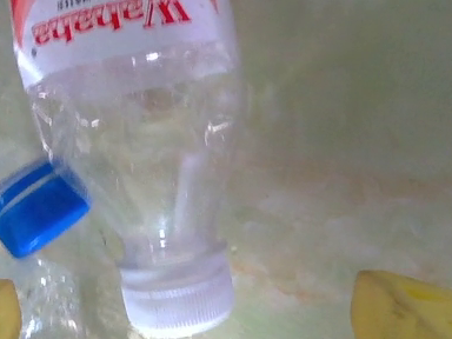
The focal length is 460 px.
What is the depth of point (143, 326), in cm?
12.5
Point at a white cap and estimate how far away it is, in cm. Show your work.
Position in the image: (181, 299)
Endpoints: (126, 308), (232, 286)
Apparent size = sqrt((232 - 126)^2 + (308 - 286)^2) = 108 px
True size: about 3.0 cm
Distance from the camera = focal length * true size / apparent size = 460 * 3.0 / 108 = 12.8 cm
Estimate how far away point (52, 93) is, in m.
0.118
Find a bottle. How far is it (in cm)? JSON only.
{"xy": [127, 53], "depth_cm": 10.9}
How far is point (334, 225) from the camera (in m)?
0.159
